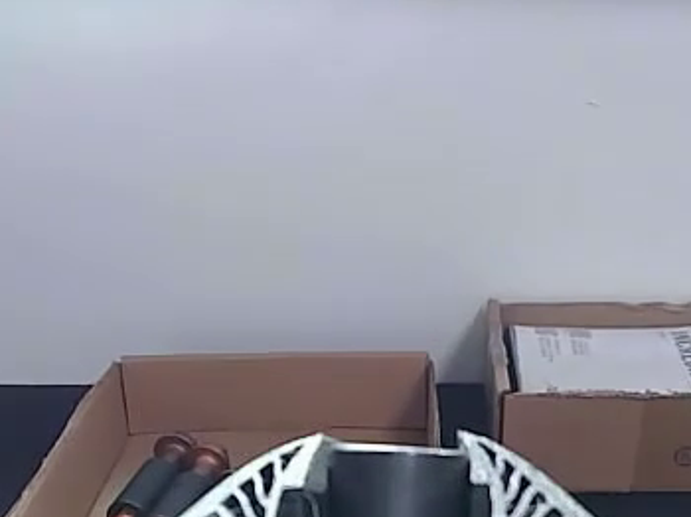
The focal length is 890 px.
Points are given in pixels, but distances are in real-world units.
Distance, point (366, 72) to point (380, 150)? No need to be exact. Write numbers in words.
Four centimetres.
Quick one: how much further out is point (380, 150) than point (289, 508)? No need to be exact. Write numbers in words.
Thirty-five centimetres.
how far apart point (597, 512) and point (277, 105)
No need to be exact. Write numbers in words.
Twenty-five centimetres.
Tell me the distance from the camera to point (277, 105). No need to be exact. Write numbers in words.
Forty-five centimetres.
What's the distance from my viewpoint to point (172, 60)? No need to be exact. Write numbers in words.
Forty-five centimetres.
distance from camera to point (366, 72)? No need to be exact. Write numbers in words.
Forty-five centimetres.
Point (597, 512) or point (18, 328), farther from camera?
Point (18, 328).
